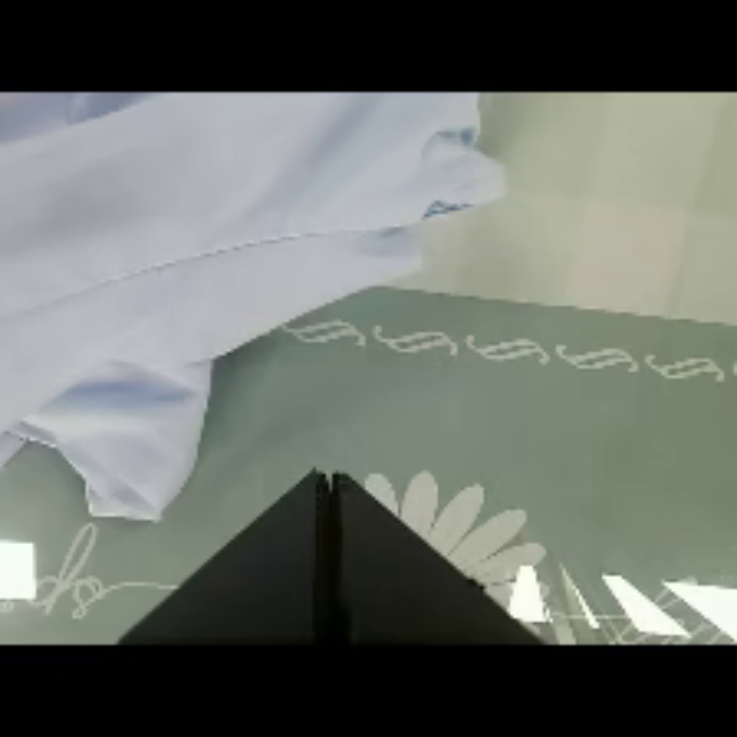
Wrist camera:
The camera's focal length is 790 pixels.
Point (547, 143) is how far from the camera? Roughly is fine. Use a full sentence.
From where the picture was taken, point (547, 143) is about 0.27m away.
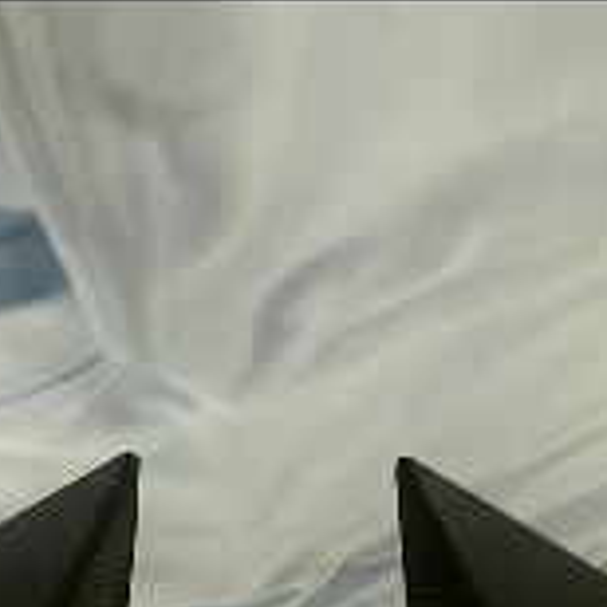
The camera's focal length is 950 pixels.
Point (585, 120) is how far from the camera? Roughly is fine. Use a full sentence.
From where the picture was taken, point (585, 120) is about 0.23m away.
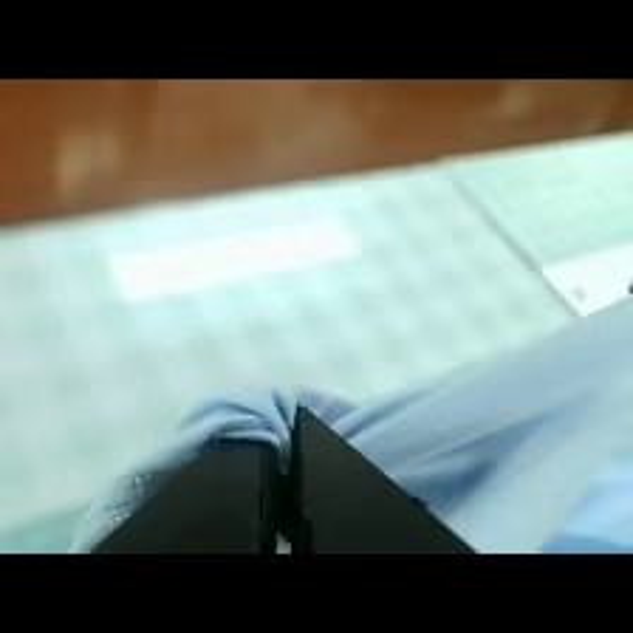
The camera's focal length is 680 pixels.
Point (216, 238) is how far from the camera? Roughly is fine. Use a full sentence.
From where the picture was taken, point (216, 238) is about 0.85m away.
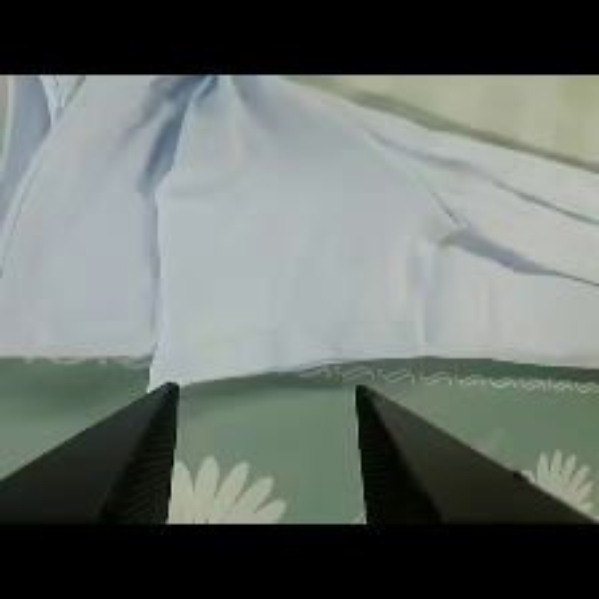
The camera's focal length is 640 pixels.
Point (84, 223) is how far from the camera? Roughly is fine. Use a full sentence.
From where the picture was taken, point (84, 223) is about 0.30m away.
